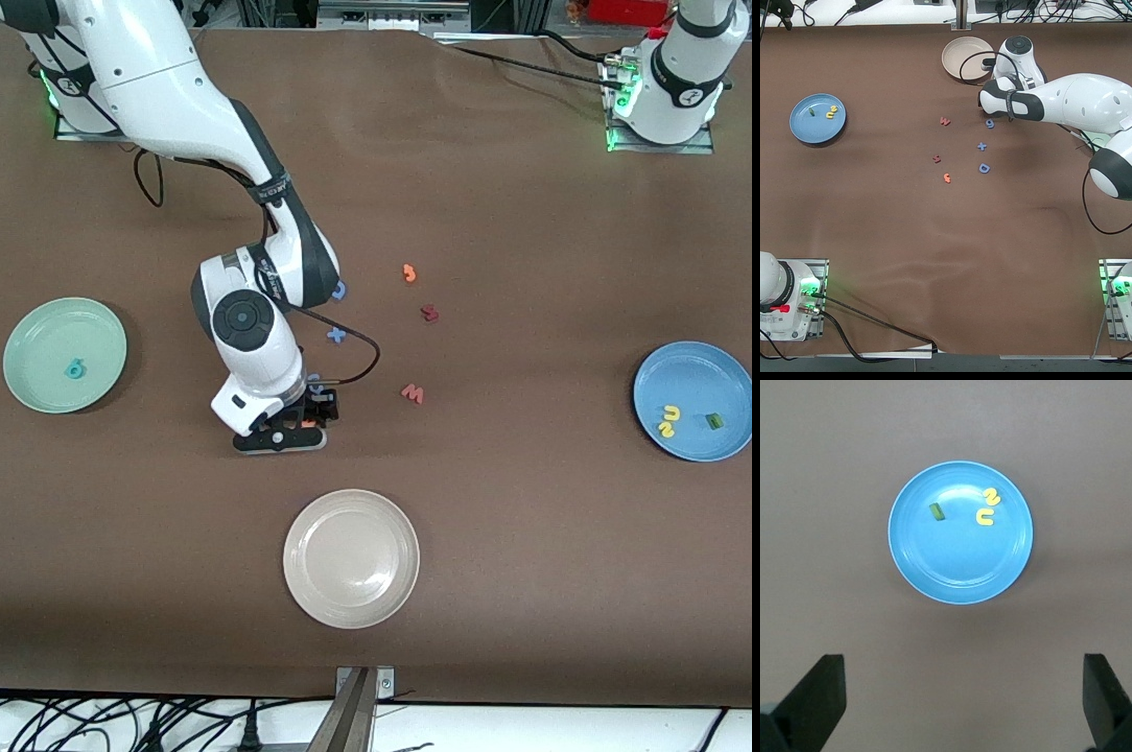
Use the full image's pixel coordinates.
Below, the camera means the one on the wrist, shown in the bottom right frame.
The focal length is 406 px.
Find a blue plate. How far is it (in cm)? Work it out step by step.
Position in the image: (915, 558)
Opposite edges: (887, 532), (1033, 532)
Apparent size = 1033 - 887 = 146 px
Actual size ≈ 19.7 cm
Distance from the camera = focal length · actual size / apparent size = 406 · 19.7 / 146 = 54.8 cm
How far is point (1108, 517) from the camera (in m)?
0.568
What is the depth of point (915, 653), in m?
0.591
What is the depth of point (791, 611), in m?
0.590
